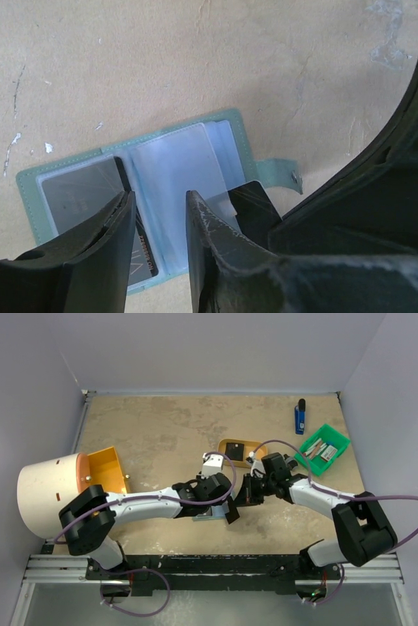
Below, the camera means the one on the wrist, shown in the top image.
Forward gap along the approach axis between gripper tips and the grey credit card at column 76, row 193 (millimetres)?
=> 35 millimetres ahead.
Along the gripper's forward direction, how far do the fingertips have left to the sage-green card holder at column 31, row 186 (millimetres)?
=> 36 millimetres ahead.
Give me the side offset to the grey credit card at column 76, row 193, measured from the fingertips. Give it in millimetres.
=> 60 millimetres to the left, approximately.
